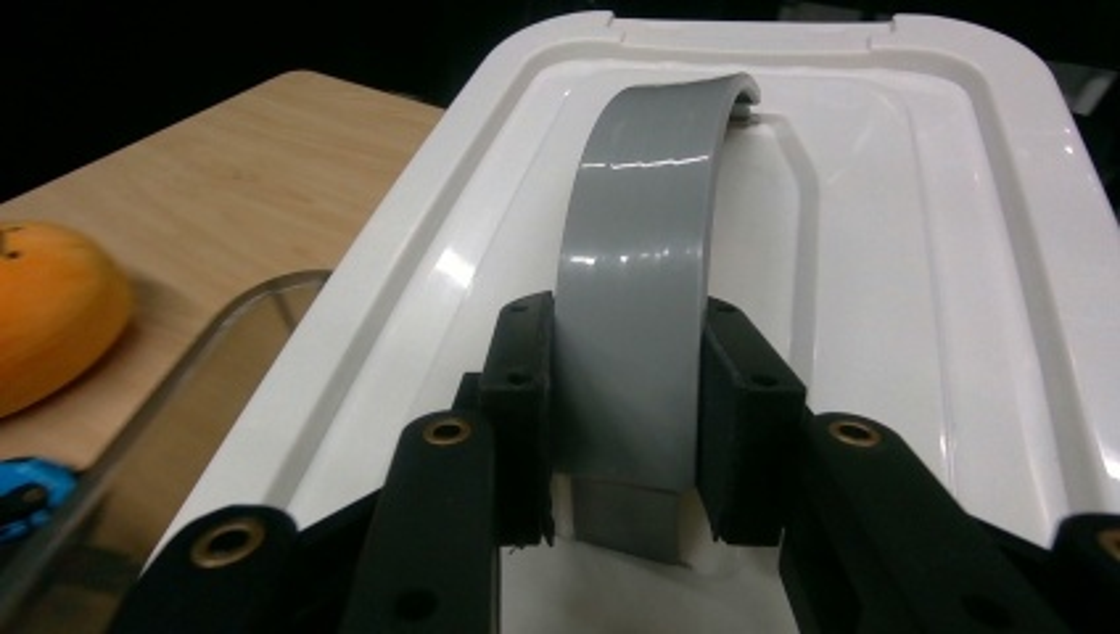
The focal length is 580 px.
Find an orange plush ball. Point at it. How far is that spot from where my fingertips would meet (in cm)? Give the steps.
Where the fingertips would meet: at (604, 350), depth ≈ 11.2 cm
Orange plush ball: at (64, 283), depth ≈ 32.7 cm
Forward = object depth − fingertip depth = 32.7 − 11.2 = 21.5 cm
Right of the fingertips ≈ -29.3 cm
Down from the fingertips ≈ -2.5 cm
Distance = √(forward² + right² + down²) = √(21.5² + (-29.3)² + (-2.5)²) = 36.4 cm
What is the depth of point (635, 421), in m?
0.091
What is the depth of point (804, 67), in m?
0.205
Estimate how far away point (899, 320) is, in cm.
12.9
